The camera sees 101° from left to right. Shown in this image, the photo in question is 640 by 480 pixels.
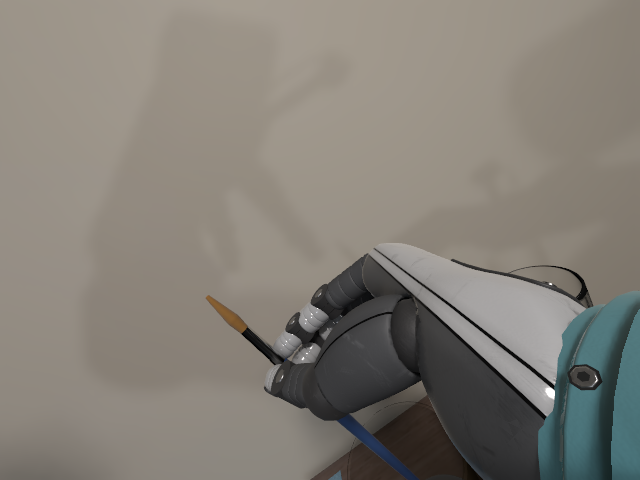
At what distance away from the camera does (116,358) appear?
28.1 centimetres

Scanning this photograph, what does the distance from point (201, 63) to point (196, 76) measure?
14mm

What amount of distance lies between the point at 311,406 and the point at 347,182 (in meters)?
0.244

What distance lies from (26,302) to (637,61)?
78.5 cm

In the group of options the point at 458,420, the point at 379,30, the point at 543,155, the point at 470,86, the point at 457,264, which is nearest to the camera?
the point at 458,420

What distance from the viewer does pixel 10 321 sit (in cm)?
26.0

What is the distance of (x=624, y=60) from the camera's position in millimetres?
353

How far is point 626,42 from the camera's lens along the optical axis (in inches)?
13.81

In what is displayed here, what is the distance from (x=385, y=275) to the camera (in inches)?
4.17

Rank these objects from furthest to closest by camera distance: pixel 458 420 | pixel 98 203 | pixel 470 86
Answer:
pixel 470 86
pixel 98 203
pixel 458 420

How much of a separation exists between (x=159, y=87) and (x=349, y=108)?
194 mm

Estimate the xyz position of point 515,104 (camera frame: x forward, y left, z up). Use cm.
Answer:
(33.2, -24.5, 17.0)

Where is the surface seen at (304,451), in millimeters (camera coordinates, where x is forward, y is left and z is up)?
(333, 20, -266)

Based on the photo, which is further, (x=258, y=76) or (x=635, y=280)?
(x=635, y=280)

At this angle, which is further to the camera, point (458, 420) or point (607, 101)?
point (607, 101)

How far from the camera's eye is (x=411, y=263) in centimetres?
9.7

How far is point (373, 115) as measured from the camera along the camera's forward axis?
0.301 metres

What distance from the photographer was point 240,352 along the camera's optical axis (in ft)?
0.998

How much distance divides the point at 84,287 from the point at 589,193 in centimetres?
63.1

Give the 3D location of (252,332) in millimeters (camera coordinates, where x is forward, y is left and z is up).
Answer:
(155, 40, -54)

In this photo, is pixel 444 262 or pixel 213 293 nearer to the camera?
pixel 444 262

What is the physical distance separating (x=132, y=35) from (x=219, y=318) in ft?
0.962

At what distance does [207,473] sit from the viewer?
0.313m
